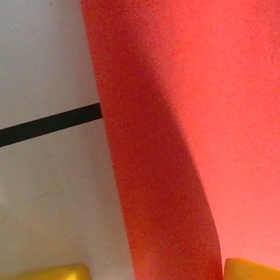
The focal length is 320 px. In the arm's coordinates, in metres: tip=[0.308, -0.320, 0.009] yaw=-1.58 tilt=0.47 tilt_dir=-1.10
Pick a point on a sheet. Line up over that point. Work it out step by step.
Sheet: pixel (229, 123)
Spot straight below the gripper: (150, 270)
Offset right in the picture ≈ 0.025 m
Offset up in the picture ≈ 0.043 m
Picture right, in the arm's axes = (cos(yaw), sin(yaw)) = (cos(-1.58), sin(-1.58)) = (-0.009, -1.000)
Picture up, in the arm's axes = (-sin(yaw), cos(yaw)) = (1.000, -0.009)
Move = offset right × picture right + offset up × picture up = 0.025 × (-0.009, -1.000) + 0.043 × (1.000, -0.009) = (0.043, -0.025) m
Goal = tip + move = (0.308, -0.320) + (0.043, -0.025) = (0.351, -0.345) m
Length of the move = √(0.043² + (-0.025)²) = 0.050 m
Lined up to begin with (within 0.02 m)? 0.050 ≥ 0.02, so no
